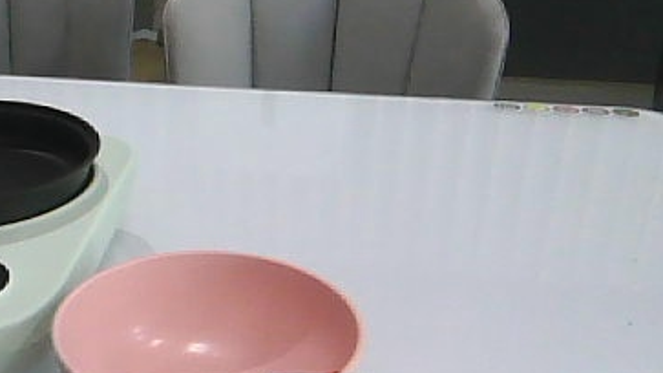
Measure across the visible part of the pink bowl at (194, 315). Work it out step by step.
True span ≈ 12.8 cm
Edge pixels: (55, 346), (360, 338)
Apparent span = √((360 - 55)² + (346 - 338)²) = 305 px
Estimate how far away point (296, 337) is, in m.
0.426
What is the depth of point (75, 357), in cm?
37.5
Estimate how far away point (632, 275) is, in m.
0.568
